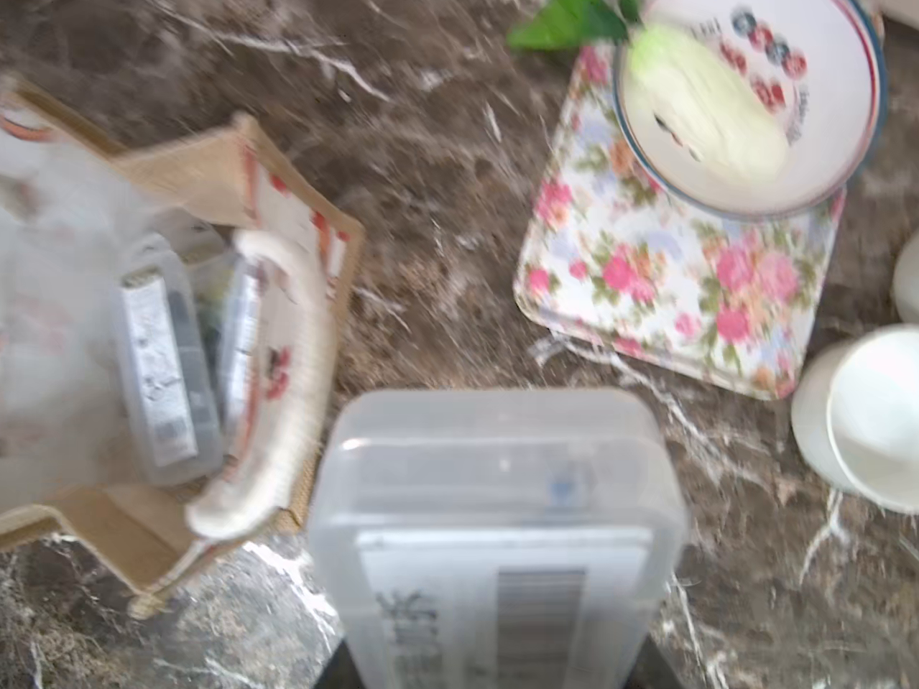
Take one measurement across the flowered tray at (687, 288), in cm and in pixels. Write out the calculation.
True span ~ 21.6 cm
Edge pixels: (545, 177), (825, 270)
Span in pixels = sqrt((825 - 545)**2 + (270 - 177)**2) = 295 px
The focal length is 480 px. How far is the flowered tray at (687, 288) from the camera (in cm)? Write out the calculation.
Distance = focal length * true span / span in pixels = 480 * 21.6 / 295 = 35.1 cm
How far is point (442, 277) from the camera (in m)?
0.371
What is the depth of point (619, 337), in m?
0.363
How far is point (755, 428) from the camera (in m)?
0.359
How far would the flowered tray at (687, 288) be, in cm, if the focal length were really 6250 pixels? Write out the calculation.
Distance = focal length * true span / span in pixels = 6250 * 21.6 / 295 = 457.6 cm
